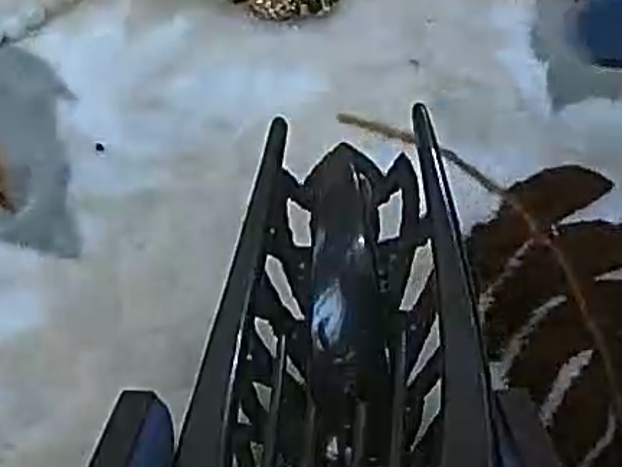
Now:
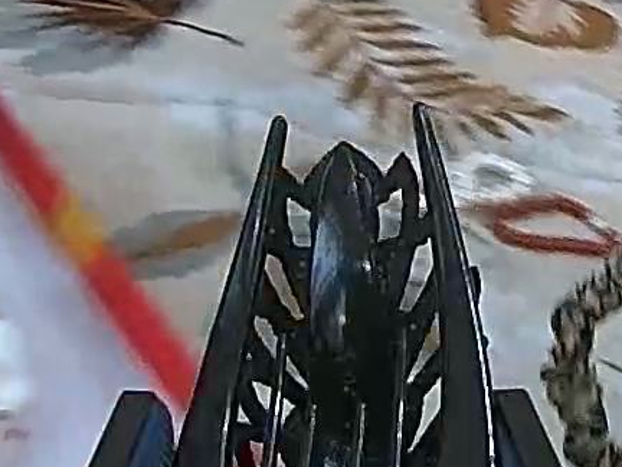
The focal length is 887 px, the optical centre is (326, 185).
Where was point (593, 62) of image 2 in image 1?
out of view
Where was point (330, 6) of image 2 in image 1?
out of view
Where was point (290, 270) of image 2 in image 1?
moved
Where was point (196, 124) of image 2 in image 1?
out of view
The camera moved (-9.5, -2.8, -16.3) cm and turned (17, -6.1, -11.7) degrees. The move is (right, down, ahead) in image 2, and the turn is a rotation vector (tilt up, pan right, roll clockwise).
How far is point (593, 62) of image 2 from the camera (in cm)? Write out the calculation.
In image 1: out of view, so can't triangulate
Depth by eye: about 58.3 cm
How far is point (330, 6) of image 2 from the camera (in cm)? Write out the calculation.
In image 1: out of view, so can't triangulate
Depth by eye: about 52.9 cm
